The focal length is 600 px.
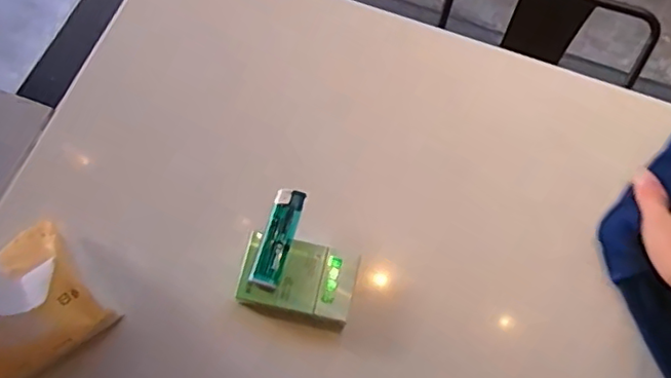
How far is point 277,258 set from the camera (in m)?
0.474

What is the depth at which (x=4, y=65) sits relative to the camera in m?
2.048

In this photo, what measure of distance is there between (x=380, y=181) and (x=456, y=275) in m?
0.110

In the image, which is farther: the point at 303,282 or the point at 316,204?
the point at 316,204

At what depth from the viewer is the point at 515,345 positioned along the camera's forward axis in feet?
1.715

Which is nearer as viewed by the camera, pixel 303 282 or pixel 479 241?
pixel 303 282

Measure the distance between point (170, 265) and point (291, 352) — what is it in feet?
0.422

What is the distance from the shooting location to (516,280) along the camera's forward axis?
1.752 feet

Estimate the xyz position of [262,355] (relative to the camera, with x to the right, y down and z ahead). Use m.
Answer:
(-0.063, 0.143, 0.515)

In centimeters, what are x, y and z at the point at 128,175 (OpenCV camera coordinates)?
(-17.6, -1.2, 51.1)

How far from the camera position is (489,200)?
0.550m

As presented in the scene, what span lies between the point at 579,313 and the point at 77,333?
40.6 cm

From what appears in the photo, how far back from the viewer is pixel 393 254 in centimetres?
55.1

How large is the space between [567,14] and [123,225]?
813 millimetres

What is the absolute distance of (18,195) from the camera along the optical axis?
0.507 m

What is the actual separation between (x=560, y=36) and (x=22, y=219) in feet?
2.874

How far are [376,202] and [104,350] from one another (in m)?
0.263

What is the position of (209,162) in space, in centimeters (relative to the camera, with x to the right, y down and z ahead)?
(-11.2, -2.3, 53.6)

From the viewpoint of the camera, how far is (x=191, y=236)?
524mm

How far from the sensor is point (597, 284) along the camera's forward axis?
513 millimetres

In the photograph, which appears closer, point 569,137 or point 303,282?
point 303,282
